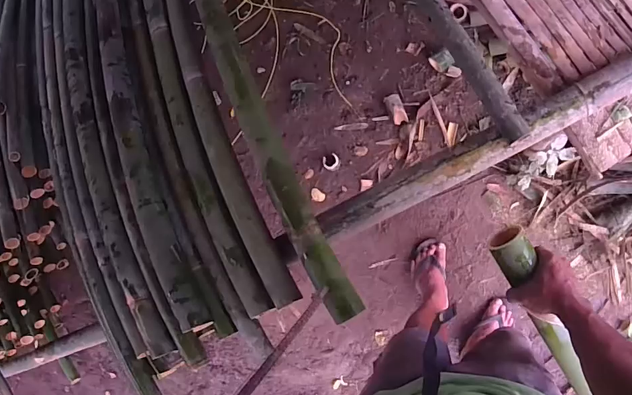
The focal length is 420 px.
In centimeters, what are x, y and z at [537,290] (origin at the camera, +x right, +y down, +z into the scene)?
(29.8, 13.8, 50.6)

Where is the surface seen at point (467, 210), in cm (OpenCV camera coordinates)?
(46.0, 4.3, 120.8)

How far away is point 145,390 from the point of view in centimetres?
77.4

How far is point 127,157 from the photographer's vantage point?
2.595 ft

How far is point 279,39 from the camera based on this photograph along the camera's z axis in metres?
1.44

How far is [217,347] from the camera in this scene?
1391 millimetres

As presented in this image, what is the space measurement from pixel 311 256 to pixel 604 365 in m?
0.47

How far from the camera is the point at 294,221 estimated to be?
693 mm

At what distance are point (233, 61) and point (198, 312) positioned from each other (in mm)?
464

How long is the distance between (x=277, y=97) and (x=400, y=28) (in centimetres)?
48.1

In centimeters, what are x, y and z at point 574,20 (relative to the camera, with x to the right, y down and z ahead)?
(46.7, -32.9, 60.4)

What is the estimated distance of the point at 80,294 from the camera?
1581 millimetres

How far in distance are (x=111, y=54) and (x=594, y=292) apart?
1499 mm

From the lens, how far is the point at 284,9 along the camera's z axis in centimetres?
144.3

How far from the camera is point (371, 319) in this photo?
1290 mm

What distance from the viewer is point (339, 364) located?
1296 mm
